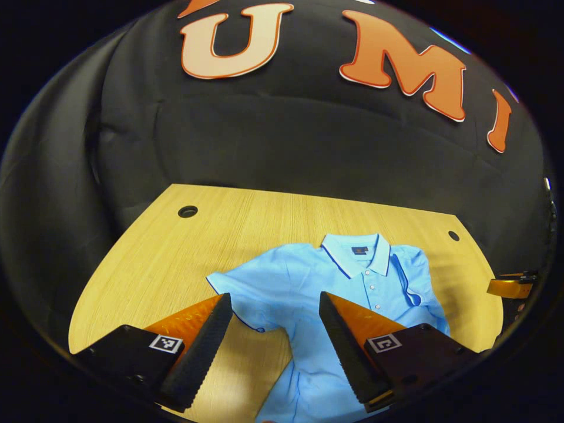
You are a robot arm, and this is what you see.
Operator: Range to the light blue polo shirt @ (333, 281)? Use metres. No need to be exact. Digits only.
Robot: 0.30
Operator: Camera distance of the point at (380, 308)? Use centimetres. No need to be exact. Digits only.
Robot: 25
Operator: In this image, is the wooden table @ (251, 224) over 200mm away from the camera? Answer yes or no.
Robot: Yes.
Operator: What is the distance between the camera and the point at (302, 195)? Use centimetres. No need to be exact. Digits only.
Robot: 55
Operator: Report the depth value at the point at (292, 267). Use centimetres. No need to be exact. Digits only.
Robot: 33
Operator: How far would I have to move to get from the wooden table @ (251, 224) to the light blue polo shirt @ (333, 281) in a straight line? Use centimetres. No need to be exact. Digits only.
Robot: 23
